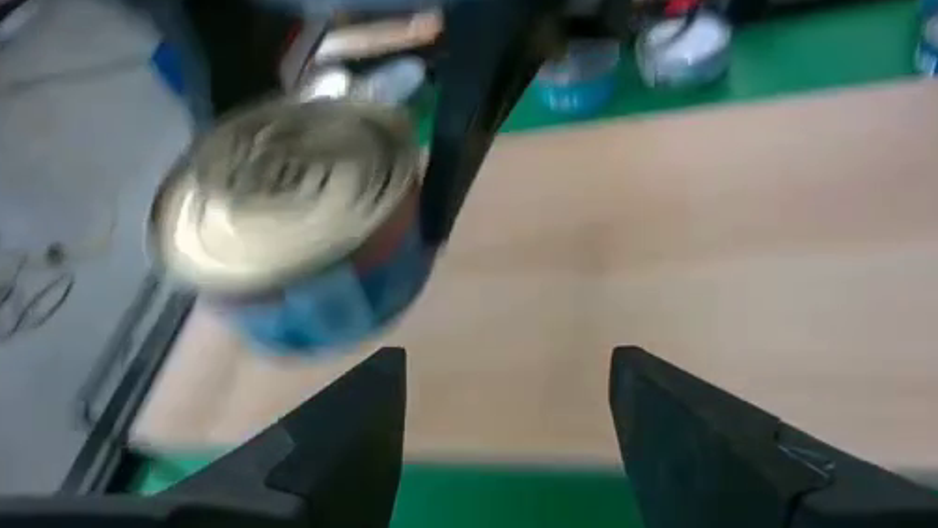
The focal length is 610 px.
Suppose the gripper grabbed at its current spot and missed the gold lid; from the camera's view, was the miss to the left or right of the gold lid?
Right
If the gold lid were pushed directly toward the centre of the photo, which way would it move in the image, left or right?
Right
